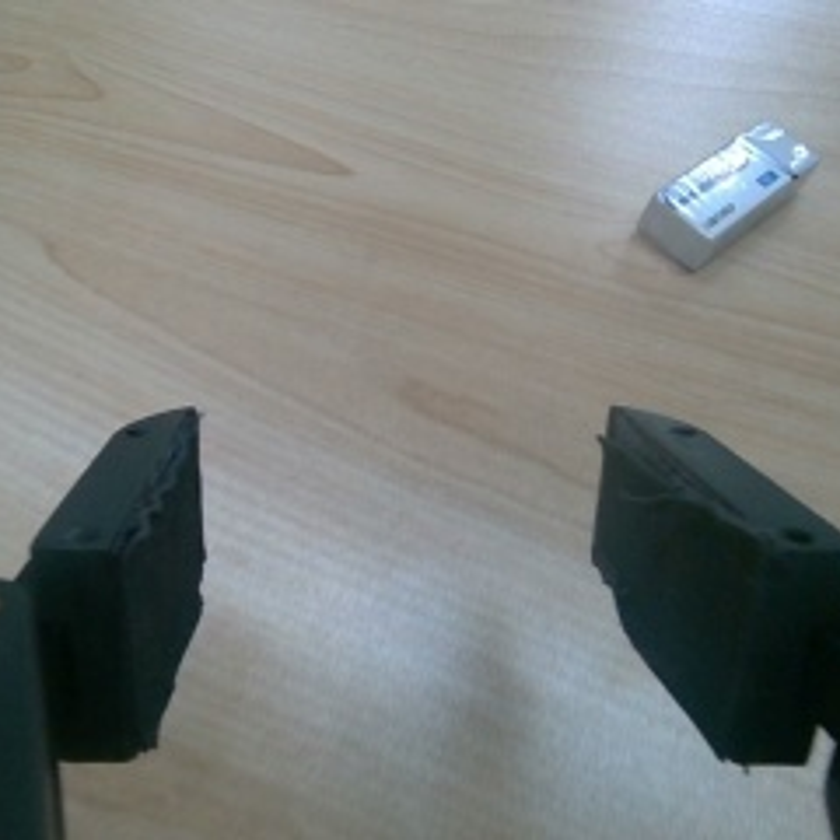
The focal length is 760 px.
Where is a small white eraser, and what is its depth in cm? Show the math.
Pixel: (726, 190)
Edges: (701, 161), (751, 224)
Size in the image = sqrt((751 - 701)**2 + (224 - 161)**2) = 80 px
Real size ~ 1.9 cm
Depth = focal length * real size / size in the image = 760 * 1.9 / 80 = 18.1 cm
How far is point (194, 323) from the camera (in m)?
0.17
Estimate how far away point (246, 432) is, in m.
0.15
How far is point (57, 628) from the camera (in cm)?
7.1
